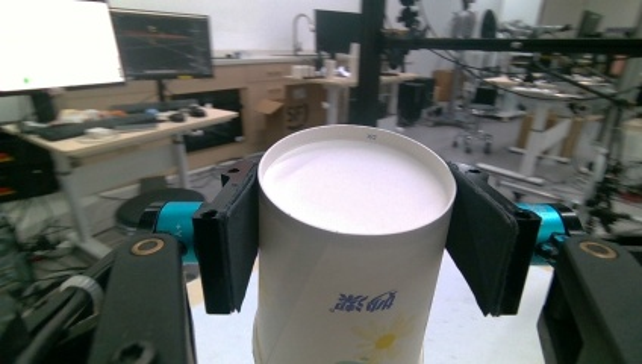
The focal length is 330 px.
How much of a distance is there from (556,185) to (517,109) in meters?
2.911

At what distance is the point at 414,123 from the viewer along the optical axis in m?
4.307

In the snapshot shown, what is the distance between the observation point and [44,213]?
6.404ft

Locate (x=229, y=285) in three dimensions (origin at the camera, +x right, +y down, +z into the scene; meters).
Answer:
(-0.022, 0.025, 0.080)

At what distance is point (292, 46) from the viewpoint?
335.5cm

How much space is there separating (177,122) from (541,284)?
1479 mm

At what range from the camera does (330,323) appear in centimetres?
8.8

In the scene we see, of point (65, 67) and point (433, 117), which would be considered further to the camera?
point (433, 117)

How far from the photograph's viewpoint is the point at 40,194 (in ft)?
7.163

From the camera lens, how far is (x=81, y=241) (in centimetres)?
158.3

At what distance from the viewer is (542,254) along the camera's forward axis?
0.079m

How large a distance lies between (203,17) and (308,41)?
6.086 feet

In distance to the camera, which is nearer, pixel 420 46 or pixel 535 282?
pixel 535 282

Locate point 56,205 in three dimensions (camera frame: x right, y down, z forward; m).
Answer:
(-1.684, 0.150, 2.075)

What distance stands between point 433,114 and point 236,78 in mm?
3095

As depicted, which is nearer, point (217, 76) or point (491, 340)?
point (491, 340)

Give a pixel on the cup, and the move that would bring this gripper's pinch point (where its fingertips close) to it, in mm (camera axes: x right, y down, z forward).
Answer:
[356, 234], offset (-1, 5, -36)

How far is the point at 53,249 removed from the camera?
1.587 metres
